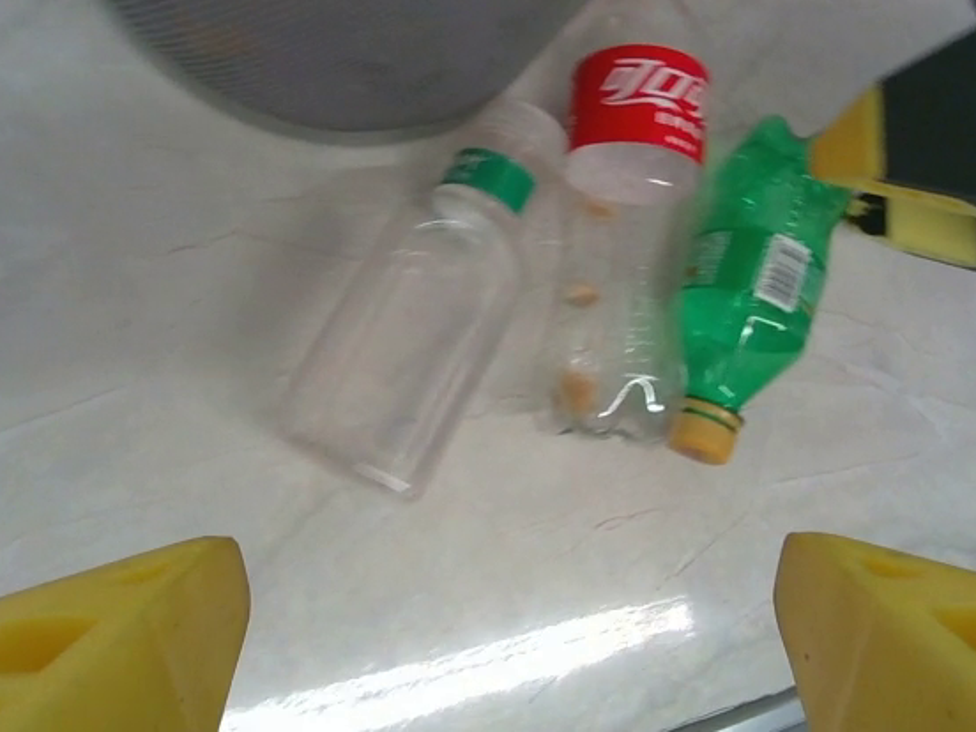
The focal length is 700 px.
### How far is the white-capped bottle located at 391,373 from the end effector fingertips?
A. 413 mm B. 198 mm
B. 198 mm

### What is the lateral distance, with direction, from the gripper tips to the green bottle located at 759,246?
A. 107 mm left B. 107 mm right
B. 107 mm right

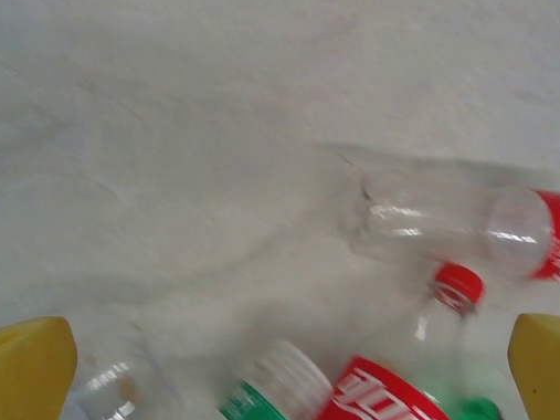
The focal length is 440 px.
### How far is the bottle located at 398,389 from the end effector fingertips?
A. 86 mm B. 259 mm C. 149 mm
C. 149 mm

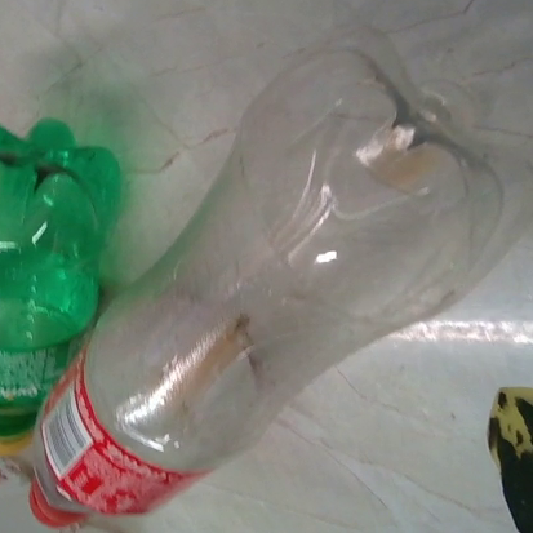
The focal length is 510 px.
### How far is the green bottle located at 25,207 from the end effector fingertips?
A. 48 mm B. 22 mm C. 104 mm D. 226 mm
C. 104 mm

